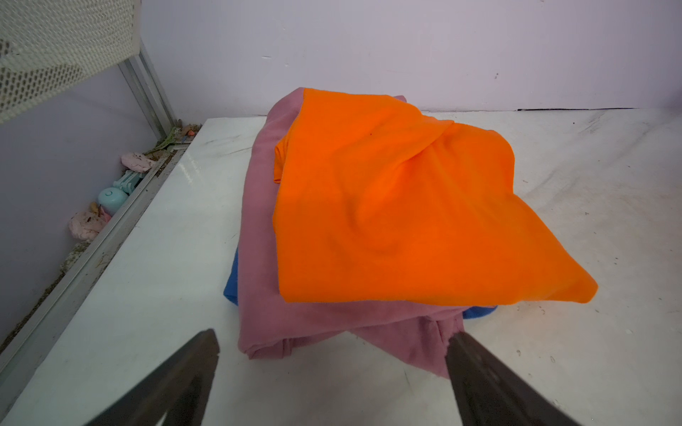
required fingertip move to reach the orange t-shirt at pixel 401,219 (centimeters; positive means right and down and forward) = (3.8, -2.1, 5.9)
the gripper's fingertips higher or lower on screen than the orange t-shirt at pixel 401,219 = lower
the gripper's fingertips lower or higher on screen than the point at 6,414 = higher
